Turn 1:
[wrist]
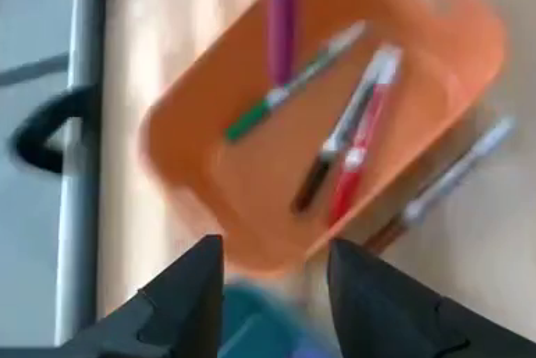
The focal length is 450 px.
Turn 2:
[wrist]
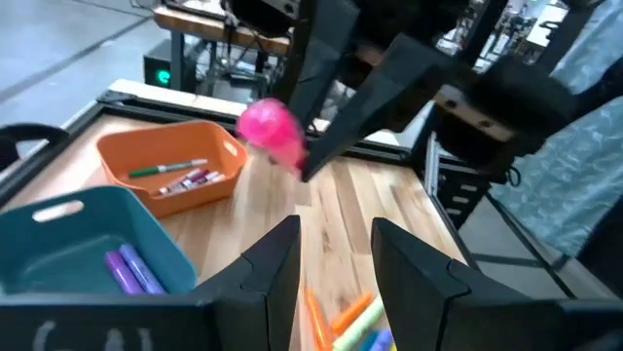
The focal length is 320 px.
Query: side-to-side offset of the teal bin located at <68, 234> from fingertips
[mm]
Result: That's 315 millimetres to the left.
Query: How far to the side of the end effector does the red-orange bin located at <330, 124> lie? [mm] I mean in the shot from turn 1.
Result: Just about 56 millimetres to the right.
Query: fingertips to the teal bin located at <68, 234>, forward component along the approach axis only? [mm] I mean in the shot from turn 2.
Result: Approximately 243 millimetres.
